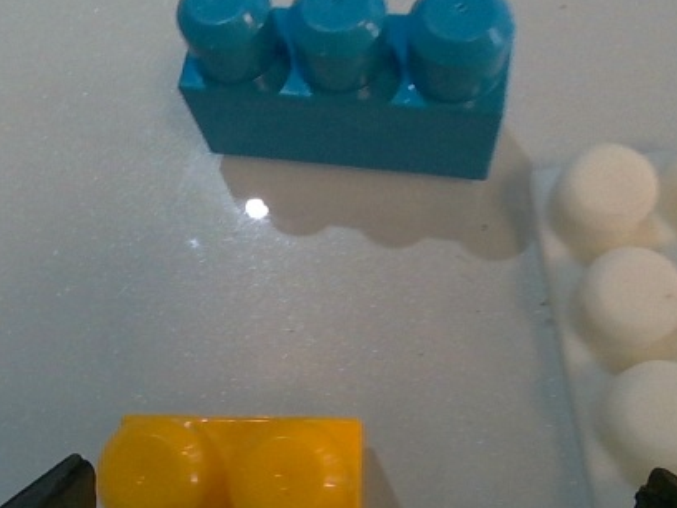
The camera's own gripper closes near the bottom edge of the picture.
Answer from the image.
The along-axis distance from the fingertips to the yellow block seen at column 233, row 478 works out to 36 millimeters.
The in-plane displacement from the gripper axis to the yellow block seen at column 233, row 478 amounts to 24 millimeters left and 31 millimeters down.
